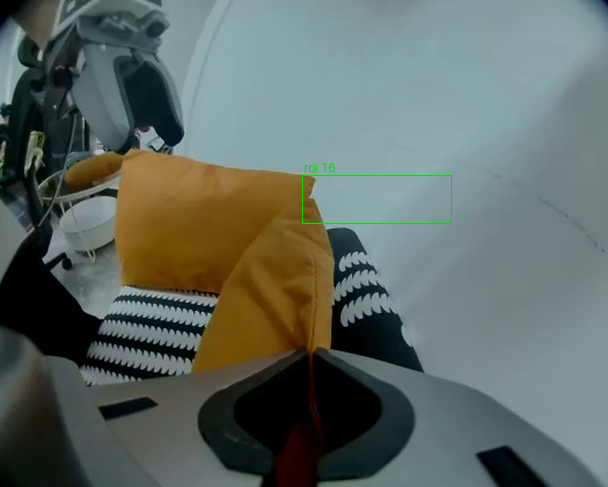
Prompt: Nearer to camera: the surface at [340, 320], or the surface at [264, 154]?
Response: surface at [340, 320]

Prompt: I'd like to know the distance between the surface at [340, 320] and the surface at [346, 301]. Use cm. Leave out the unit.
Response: 4.4

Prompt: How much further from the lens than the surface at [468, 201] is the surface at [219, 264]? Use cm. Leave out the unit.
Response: 19.6

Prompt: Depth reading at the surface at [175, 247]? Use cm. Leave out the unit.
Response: 37.3

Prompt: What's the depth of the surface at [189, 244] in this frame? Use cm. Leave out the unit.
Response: 38.0

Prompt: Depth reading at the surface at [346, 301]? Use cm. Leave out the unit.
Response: 34.8

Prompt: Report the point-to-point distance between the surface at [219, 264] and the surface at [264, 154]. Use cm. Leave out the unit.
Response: 90.5

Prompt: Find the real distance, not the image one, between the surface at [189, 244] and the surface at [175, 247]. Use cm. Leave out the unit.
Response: 3.9

